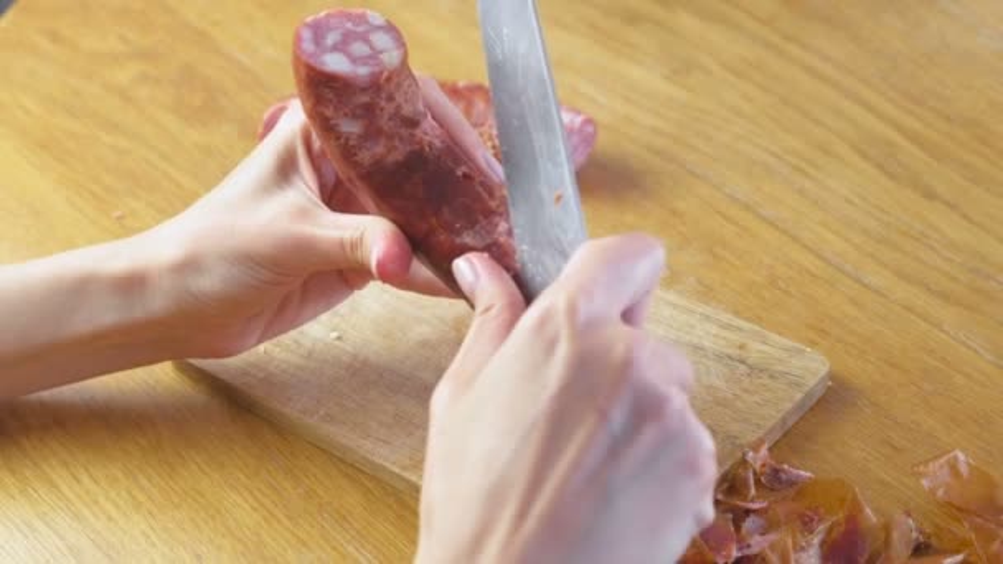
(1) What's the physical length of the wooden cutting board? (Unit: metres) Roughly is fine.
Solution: 0.3 meters.
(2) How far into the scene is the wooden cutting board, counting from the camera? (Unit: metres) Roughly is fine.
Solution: 1.3 meters.
